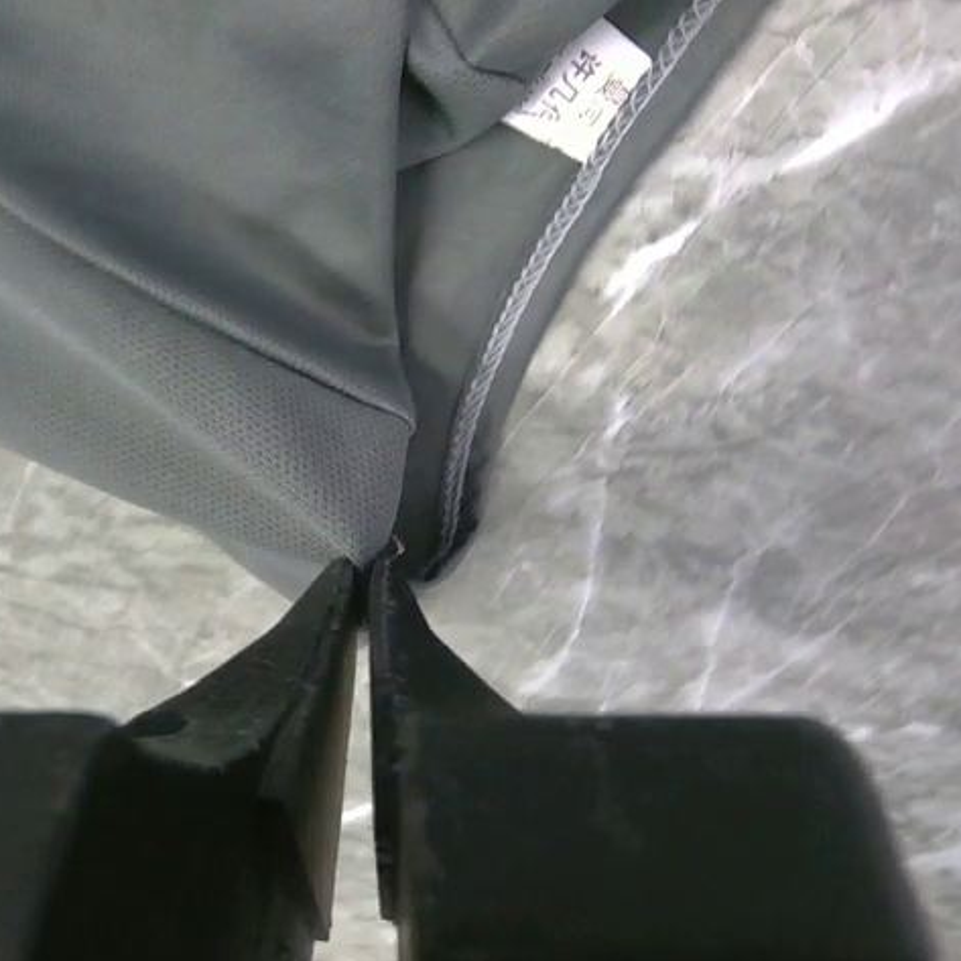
Prompt: To set a cup down as far from the grey fabric at (165, 240) as possible, which side of the image should it go on, right or left?
Response: right

Prompt: If the robot was trying to centre the grey fabric at (165, 240), did its aim overshoot to the right?
Response: yes

